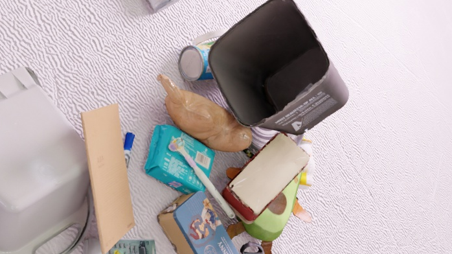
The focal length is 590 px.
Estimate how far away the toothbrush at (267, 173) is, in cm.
127.7
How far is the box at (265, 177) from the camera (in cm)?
111.2
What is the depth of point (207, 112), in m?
1.045
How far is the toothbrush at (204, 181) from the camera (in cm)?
107.3
